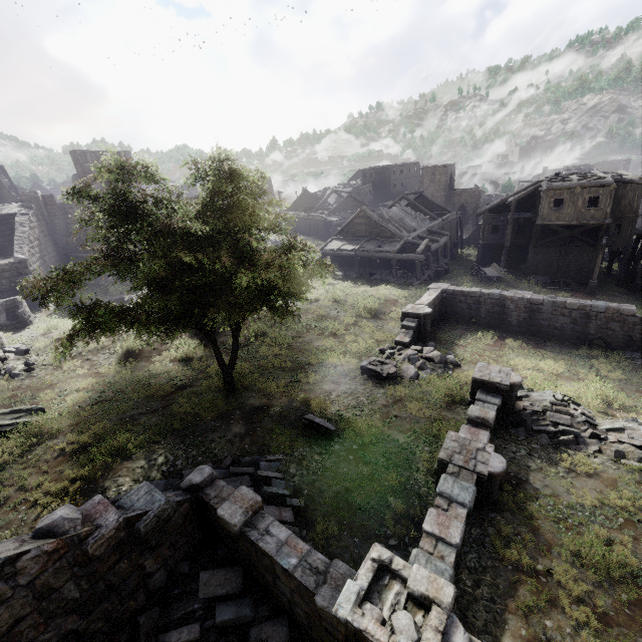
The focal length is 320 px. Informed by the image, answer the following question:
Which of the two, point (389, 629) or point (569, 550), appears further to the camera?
point (569, 550)

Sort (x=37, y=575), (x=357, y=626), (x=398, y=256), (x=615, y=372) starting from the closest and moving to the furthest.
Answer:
(x=357, y=626)
(x=37, y=575)
(x=615, y=372)
(x=398, y=256)

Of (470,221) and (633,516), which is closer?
(633,516)

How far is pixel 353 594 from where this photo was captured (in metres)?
4.62

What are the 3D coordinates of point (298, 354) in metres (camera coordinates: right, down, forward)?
(-1.28, 1.91, 18.27)

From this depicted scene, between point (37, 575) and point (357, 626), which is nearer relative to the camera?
point (357, 626)

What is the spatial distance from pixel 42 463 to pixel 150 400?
4064 mm

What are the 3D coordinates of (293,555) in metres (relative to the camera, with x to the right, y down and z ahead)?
(-0.52, 4.46, 6.11)

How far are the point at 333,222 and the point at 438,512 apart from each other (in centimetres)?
4149

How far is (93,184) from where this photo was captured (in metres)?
34.7

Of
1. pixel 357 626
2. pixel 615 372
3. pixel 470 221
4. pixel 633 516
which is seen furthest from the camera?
pixel 470 221

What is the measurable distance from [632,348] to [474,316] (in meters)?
8.09

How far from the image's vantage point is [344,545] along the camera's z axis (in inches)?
324

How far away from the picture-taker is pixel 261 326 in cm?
2075

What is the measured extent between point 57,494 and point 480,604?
11627 mm

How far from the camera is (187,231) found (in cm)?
889

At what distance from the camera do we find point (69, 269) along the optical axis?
32.2ft

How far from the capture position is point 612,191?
25.7 m

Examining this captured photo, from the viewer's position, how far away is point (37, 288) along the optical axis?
9.05 m

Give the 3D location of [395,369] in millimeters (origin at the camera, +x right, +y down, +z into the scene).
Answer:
(3614, 2353, 15523)

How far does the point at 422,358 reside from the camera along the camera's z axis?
55.5ft

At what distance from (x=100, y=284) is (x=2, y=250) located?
10.0 metres

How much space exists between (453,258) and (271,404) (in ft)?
120
